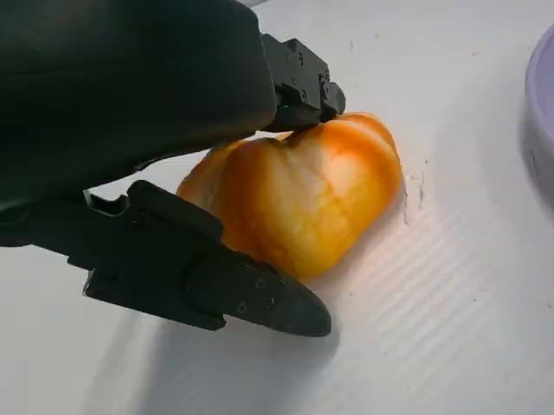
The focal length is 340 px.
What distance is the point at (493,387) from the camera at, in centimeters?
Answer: ~10.4 centimeters
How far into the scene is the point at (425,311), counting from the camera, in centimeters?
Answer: ~12.5 centimeters
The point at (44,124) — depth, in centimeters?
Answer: ~5.3 centimeters
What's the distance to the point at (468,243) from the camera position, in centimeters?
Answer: ~13.5 centimeters
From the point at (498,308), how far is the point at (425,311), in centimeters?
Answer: ~2.4 centimeters
